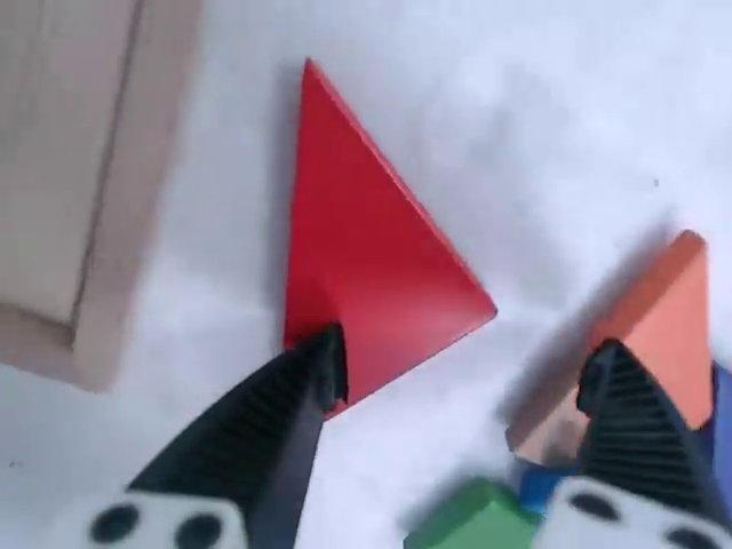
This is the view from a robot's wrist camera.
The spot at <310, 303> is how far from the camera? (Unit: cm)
approximately 12.2 centimetres

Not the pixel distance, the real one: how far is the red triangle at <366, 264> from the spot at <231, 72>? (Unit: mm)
approximately 49 millimetres

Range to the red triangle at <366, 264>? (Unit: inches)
approximately 4.6 inches

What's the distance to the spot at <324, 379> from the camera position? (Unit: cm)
approximately 11.1 centimetres

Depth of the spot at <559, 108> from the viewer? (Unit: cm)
approximately 10.6 centimetres

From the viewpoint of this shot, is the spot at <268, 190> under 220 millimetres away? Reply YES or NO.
YES

